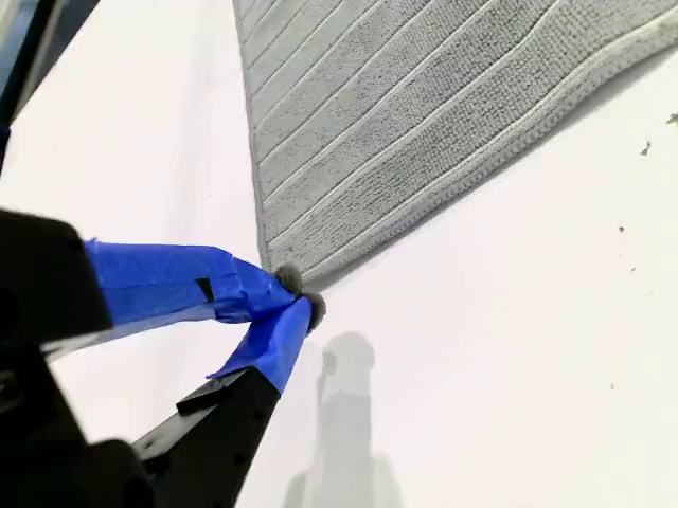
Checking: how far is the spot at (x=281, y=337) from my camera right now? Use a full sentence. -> Looking through the camera, the spot at (x=281, y=337) is about 11.6 centimeters away.
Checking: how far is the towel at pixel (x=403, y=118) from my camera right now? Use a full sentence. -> Looking through the camera, the towel at pixel (x=403, y=118) is about 17.5 centimeters away.
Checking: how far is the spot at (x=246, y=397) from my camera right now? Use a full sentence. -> Looking through the camera, the spot at (x=246, y=397) is about 9.5 centimeters away.
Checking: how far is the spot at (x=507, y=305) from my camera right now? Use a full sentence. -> Looking through the camera, the spot at (x=507, y=305) is about 12.8 centimeters away.
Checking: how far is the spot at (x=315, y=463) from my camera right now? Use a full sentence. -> Looking through the camera, the spot at (x=315, y=463) is about 15.7 centimeters away.
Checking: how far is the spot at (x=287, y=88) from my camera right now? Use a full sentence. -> Looking through the camera, the spot at (x=287, y=88) is about 23.7 centimeters away.
